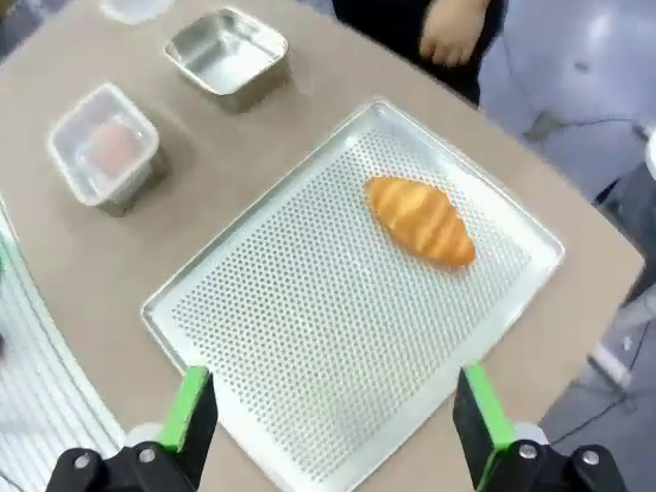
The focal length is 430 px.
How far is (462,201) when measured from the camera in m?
0.49

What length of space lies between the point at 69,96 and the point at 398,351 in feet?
2.25

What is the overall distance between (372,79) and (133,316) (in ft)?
1.46

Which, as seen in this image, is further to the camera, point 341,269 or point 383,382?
point 341,269

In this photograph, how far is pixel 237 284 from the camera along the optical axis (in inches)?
18.99

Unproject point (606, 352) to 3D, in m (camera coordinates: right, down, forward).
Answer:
(0.914, 0.345, 1.177)

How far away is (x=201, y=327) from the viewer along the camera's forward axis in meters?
0.47

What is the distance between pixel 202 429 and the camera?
0.12m

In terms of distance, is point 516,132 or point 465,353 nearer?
point 465,353

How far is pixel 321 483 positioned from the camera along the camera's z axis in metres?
0.40

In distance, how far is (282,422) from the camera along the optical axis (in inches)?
16.72

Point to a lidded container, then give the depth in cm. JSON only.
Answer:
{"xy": [108, 150], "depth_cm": 57.4}

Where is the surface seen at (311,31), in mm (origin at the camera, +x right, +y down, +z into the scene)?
(-26, -336, 618)

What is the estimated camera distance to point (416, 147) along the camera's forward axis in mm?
522

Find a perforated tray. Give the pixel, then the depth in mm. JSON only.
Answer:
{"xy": [310, 354], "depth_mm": 449}

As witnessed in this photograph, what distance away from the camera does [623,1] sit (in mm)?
1764

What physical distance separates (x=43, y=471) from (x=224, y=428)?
43.0 centimetres

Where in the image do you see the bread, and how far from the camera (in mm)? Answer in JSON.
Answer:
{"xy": [418, 221], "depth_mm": 439}

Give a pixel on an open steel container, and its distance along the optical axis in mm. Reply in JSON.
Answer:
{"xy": [228, 57], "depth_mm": 617}

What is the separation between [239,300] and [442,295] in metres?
0.23

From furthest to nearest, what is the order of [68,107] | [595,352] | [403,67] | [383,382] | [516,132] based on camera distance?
[516,132] → [595,352] → [68,107] → [403,67] → [383,382]
